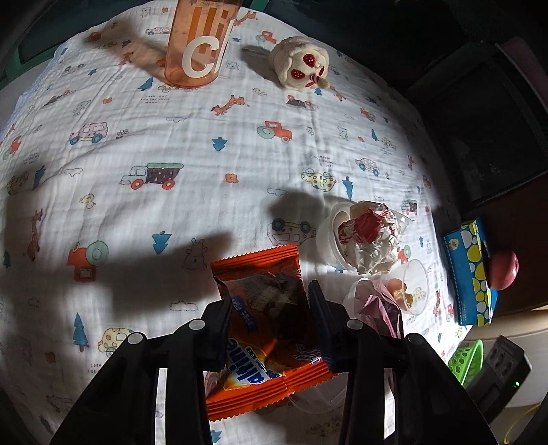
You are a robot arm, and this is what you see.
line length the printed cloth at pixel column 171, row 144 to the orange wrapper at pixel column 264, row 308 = 17.1 centimetres
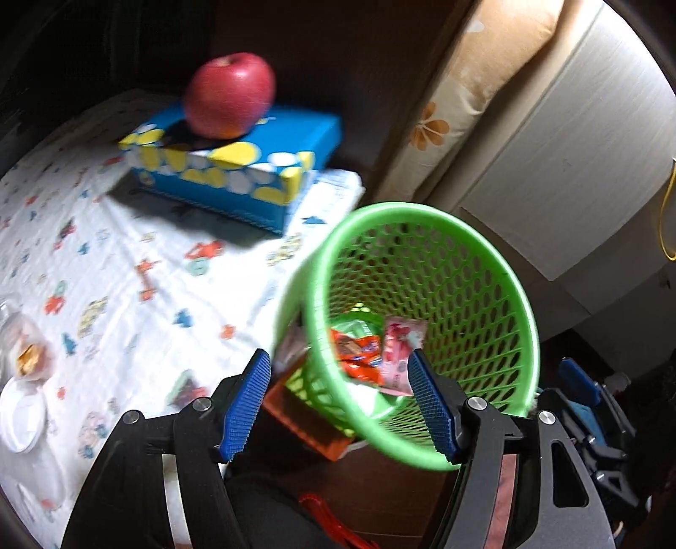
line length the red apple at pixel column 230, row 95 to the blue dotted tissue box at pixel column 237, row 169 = 6.6 centimetres
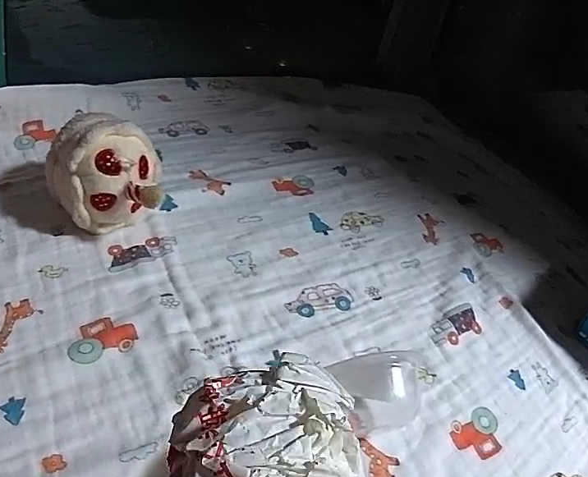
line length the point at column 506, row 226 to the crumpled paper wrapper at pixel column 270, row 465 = 49.1 centimetres
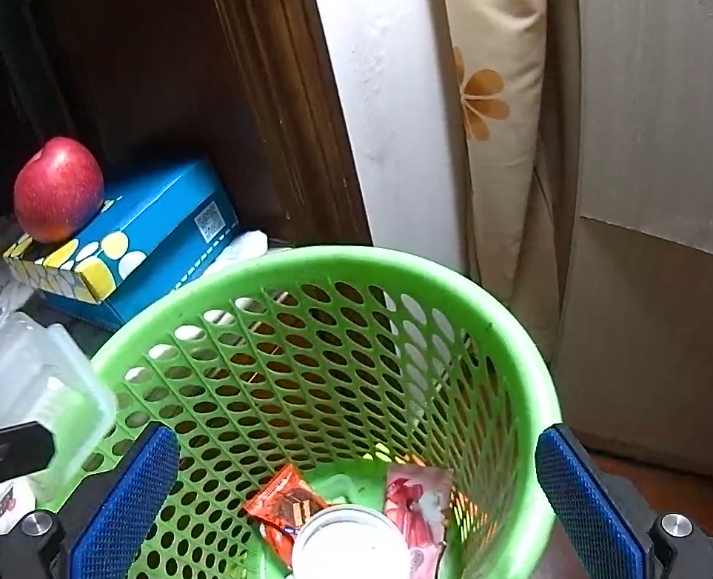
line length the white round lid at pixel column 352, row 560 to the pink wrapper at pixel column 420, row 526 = 6.2 centimetres
